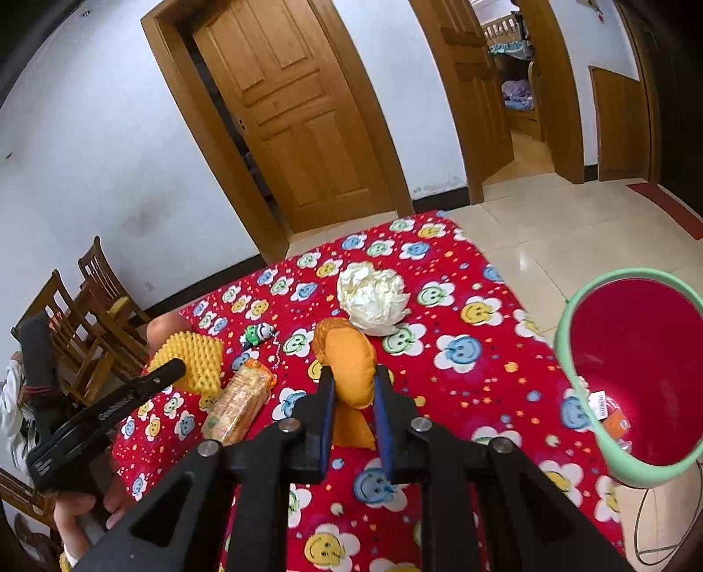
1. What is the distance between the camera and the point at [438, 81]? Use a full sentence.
The camera is separated from the point at [438, 81] by 945 millimetres.
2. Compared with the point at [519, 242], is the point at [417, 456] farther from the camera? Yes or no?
no
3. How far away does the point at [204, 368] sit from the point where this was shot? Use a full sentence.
The z-distance from the camera to the point at [204, 368] is 218 millimetres.
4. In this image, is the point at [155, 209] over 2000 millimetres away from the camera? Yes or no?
no
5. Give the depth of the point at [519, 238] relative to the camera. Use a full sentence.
Along the camera's viewing axis, the point at [519, 238] is 1088 millimetres out.
